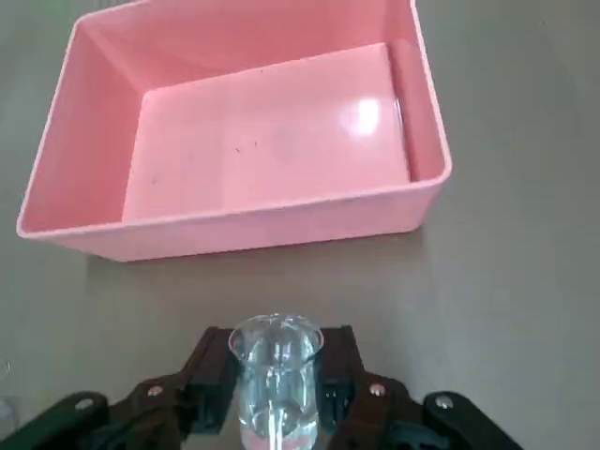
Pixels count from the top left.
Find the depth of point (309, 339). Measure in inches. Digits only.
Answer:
5.4
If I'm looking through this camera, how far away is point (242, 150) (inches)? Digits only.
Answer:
15.1
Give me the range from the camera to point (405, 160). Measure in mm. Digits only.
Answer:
339
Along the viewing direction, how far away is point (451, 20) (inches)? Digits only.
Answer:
15.4
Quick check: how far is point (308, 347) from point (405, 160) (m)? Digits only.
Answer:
0.249
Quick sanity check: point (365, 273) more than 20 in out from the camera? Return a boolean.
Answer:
False
